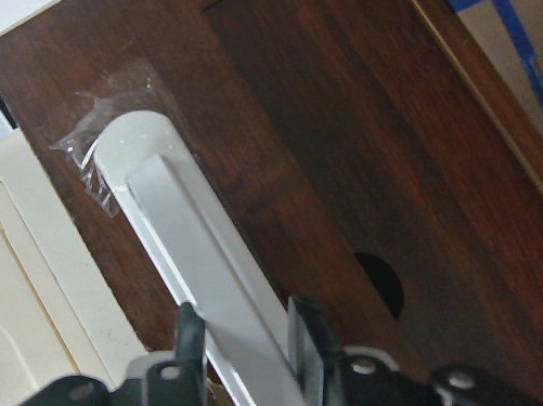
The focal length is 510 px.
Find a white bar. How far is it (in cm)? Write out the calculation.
Location: (185, 225)
Endpoints: (191, 302), (257, 264)
Span in pixels = sqrt((257 - 191)**2 + (302 - 264)**2) = 76 px
Physical span ~ 2.4 cm
Depth = focal length * physical span / span in pixels = 510 * 2.4 / 76 = 16.1 cm
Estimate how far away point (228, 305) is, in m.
0.145
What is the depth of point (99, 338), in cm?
24.2
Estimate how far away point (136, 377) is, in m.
0.111
